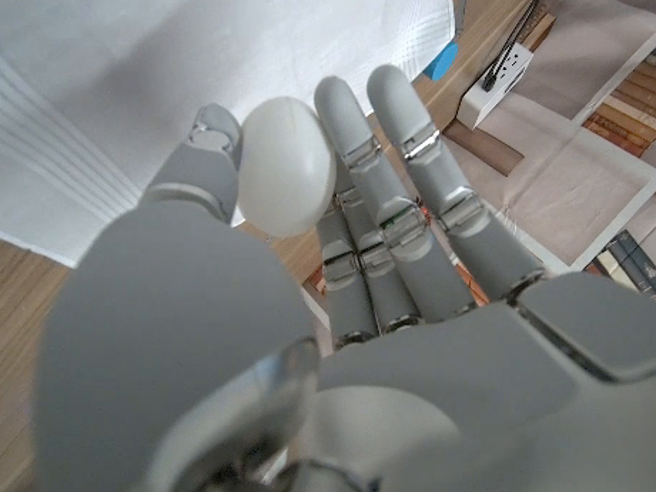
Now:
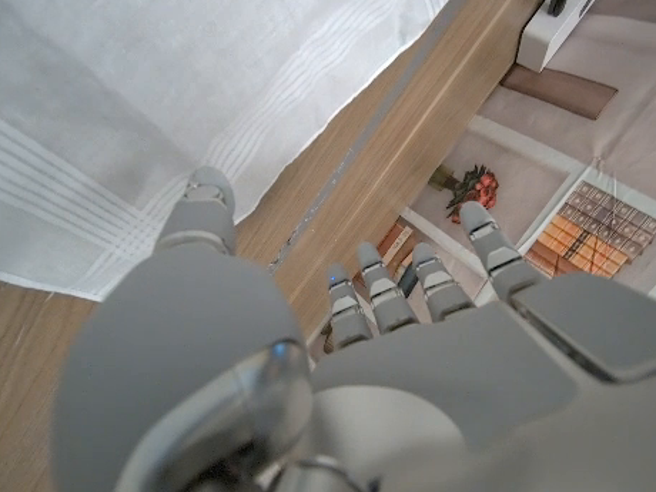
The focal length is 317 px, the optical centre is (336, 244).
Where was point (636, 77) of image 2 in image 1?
[537, 149]
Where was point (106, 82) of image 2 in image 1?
[172, 128]
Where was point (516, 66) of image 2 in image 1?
[456, 121]
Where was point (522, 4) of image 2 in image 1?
[465, 77]
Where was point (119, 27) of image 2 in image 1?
[190, 95]
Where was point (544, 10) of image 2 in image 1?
[479, 85]
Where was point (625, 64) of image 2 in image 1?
[531, 138]
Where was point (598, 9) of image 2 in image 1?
[518, 90]
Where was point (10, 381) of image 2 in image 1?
[30, 342]
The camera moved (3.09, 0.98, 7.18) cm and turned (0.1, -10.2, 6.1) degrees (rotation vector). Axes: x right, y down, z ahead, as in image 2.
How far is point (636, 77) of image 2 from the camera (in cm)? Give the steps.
In image 1: (537, 149)
Lens distortion: small, but non-square pixels can throw off triangulation
Estimated depth ≈ 45.3 cm
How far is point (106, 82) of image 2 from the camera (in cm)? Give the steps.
In image 1: (172, 128)
Lens distortion: small, but non-square pixels can throw off triangulation
Estimated depth ≈ 14.3 cm
